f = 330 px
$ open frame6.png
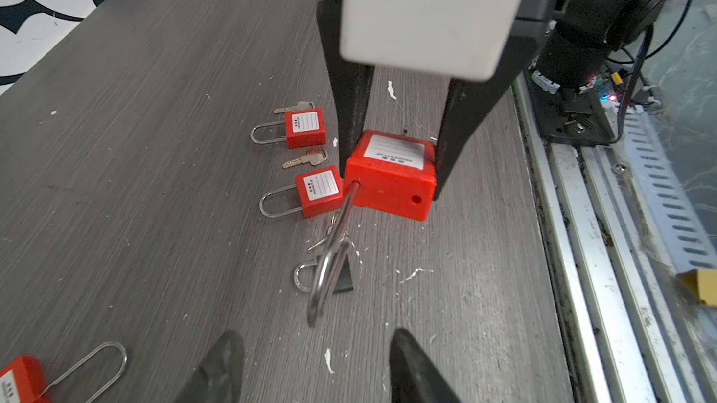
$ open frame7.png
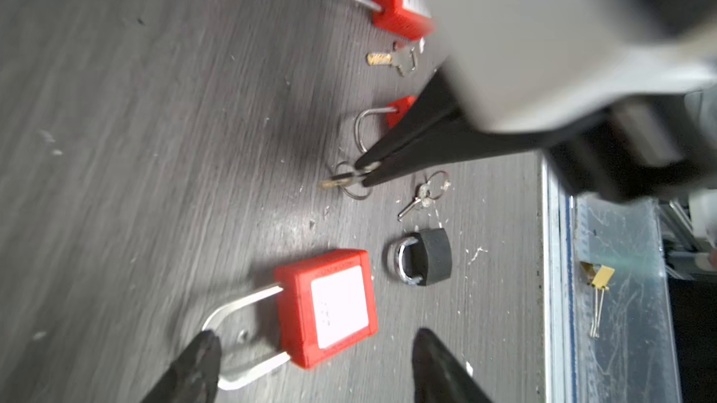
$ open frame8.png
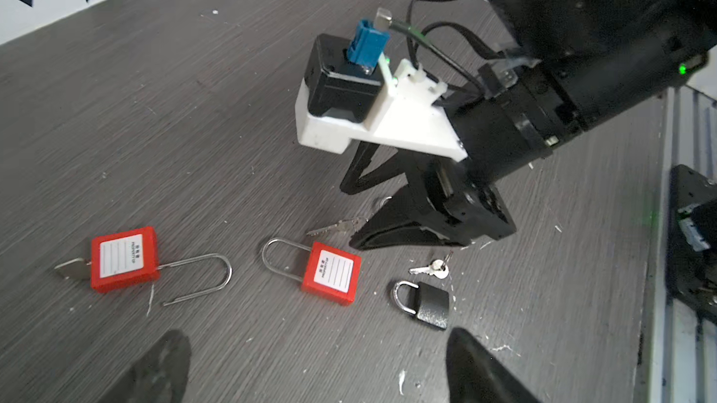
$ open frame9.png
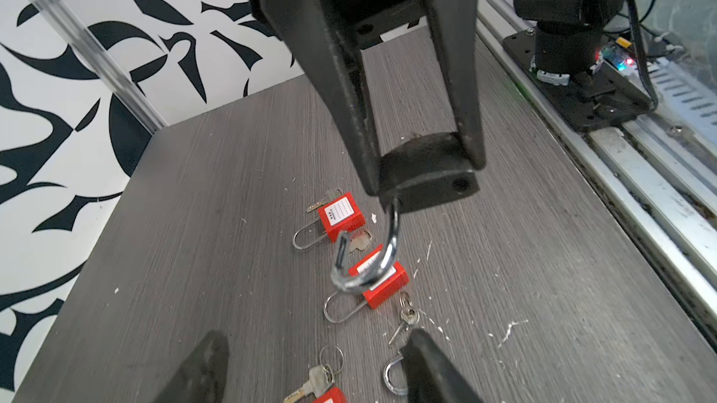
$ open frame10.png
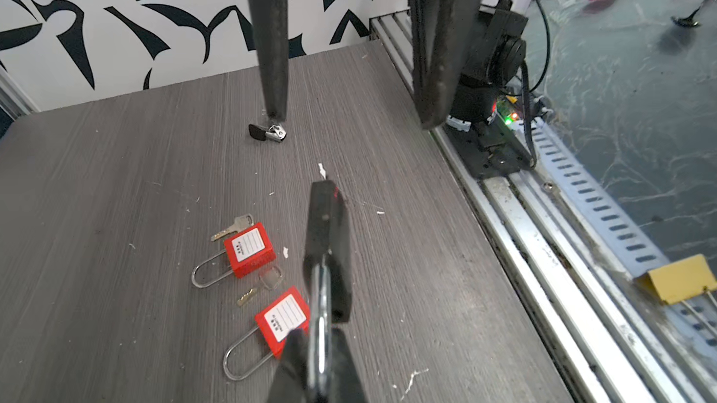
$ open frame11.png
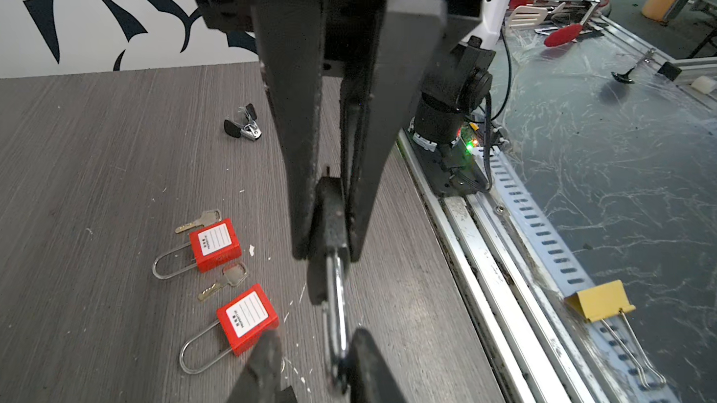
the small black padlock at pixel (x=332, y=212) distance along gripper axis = 23 mm.
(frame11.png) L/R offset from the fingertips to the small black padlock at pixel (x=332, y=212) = 7 mm to the right.
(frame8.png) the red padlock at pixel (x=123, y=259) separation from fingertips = 227 mm.
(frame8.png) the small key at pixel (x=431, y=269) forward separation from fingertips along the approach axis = 180 mm.
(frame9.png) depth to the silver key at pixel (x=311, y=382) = 297 mm.
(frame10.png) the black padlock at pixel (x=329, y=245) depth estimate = 93 mm.
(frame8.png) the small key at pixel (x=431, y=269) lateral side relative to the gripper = Right.
